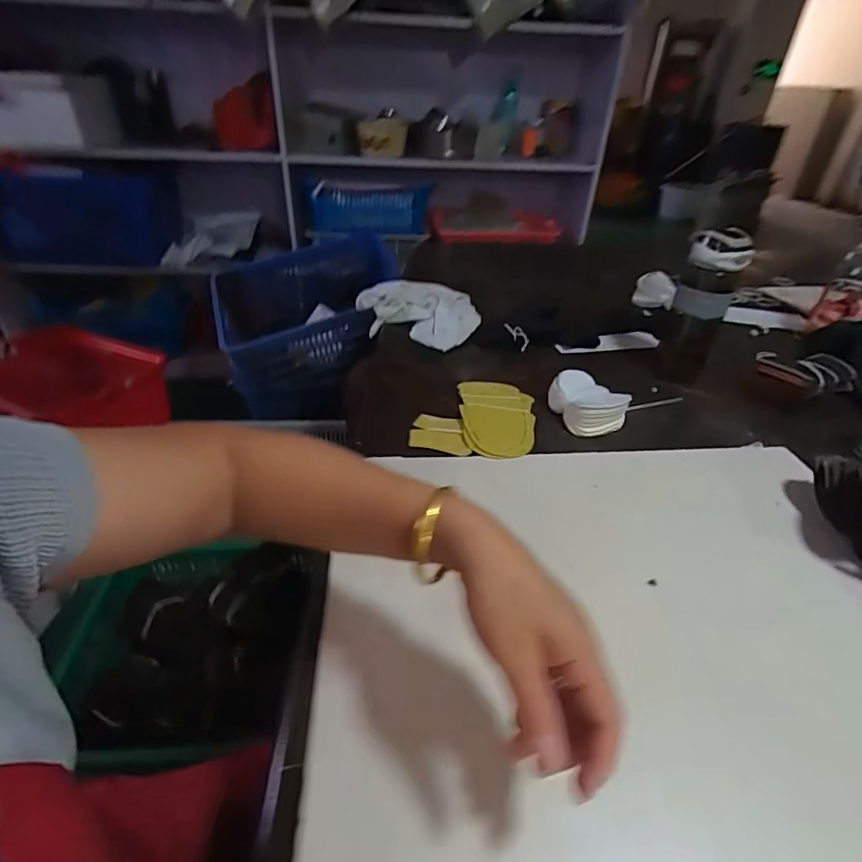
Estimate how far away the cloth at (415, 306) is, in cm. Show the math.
Edges: (356, 298), (480, 324)
Physical span ≈ 24.5 cm
Span in pixels = √((480 - 356)² + (324 - 298)²) = 127 px
Focal length ≈ 490 px
Distance = focal length · physical span / span in pixels = 490 · 24.5 / 127 = 94.5 cm
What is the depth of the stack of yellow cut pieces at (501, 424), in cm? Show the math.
Edges: (460, 420), (535, 420)
Physical span ≈ 10.1 cm
Span in pixels = 535 - 460 = 75 px
Distance = focal length · physical span / span in pixels = 490 · 10.1 / 75 = 66.0 cm
